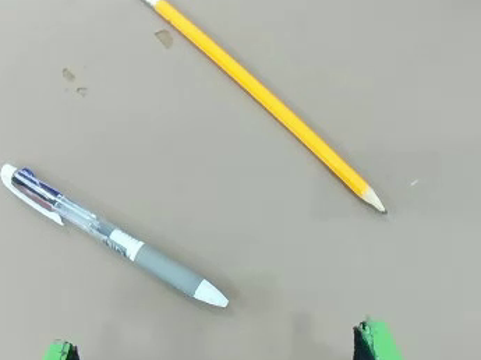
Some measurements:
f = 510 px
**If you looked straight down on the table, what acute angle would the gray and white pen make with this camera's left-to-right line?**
30 deg

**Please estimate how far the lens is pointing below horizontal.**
80 deg

